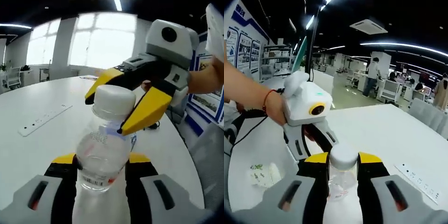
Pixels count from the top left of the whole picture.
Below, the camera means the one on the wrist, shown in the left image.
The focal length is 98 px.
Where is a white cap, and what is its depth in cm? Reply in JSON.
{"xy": [112, 99], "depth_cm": 6.8}
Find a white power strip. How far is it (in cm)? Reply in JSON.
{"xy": [45, 120], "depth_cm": 32.2}
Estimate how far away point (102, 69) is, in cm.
241.6
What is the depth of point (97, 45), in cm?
219.7
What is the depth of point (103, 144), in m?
0.078
